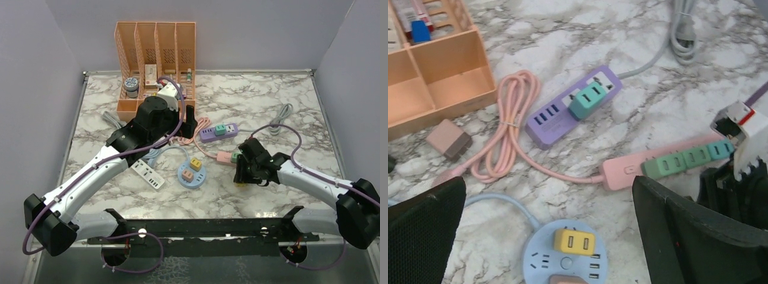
Operator: The round blue socket hub at x=565, y=266, left of the hand or right of it?
Robot: right
Operator: In the direction the gripper is pointing, how far off is the round blue socket hub at x=565, y=266 in centimeters?
Robot: 3.2
